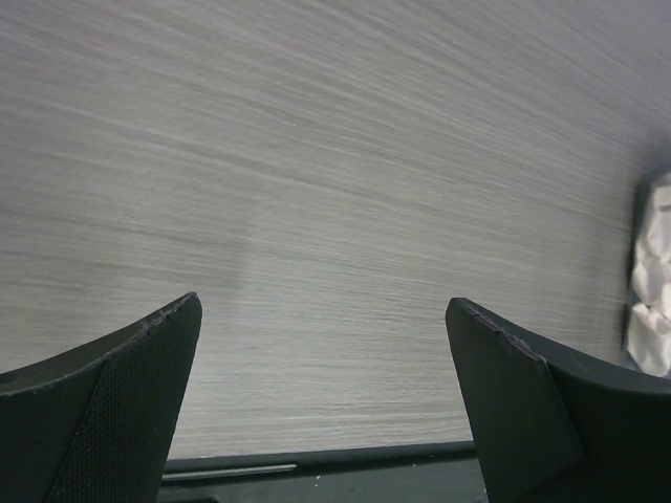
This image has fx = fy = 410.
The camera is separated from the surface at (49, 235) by 260 mm.
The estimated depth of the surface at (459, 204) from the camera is 424 mm.
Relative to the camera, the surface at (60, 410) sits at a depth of 70 mm.
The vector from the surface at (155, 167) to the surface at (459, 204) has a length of 288 mm.
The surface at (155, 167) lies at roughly 288 mm from the camera.
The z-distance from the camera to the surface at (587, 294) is 534 mm.
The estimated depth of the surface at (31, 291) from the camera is 256 mm.
